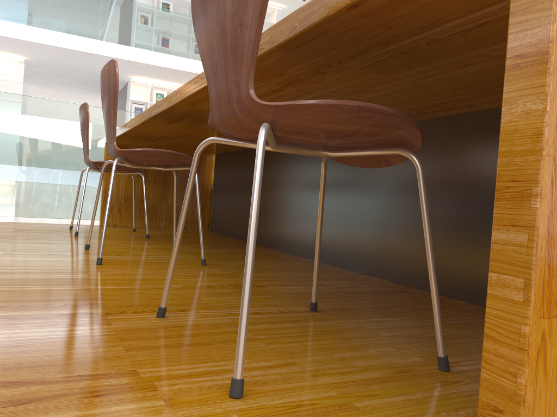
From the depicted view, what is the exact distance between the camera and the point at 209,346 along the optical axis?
808mm

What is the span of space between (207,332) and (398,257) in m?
0.95

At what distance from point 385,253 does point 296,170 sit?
0.77 metres

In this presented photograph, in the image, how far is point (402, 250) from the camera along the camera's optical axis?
1651 mm

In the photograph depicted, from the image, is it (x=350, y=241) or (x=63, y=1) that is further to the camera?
(x=63, y=1)

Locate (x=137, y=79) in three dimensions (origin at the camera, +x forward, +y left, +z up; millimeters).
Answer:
(8978, 2617, 2404)

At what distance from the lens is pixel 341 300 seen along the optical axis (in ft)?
4.23

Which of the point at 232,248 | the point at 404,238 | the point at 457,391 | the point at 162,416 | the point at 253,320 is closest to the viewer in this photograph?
the point at 162,416

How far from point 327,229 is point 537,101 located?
164cm

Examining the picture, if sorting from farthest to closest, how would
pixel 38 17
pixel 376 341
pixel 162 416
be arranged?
pixel 38 17 > pixel 376 341 > pixel 162 416

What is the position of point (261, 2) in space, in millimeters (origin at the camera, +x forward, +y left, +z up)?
(672, 24, 287)

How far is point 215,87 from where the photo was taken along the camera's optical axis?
0.85 m

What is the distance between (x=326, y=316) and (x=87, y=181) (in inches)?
102

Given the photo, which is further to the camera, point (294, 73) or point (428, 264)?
point (294, 73)

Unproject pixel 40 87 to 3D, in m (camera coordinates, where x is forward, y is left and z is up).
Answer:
(10.37, 5.11, 2.61)

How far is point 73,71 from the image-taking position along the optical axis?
8.73 m

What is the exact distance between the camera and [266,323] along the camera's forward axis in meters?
0.99

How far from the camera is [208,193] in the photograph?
3568 mm

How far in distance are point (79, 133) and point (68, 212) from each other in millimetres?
526

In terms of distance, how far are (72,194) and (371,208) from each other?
86.6 inches

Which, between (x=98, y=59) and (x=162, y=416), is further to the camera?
(x=98, y=59)

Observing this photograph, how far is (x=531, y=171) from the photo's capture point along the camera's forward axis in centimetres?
45

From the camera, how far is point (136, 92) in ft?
30.3
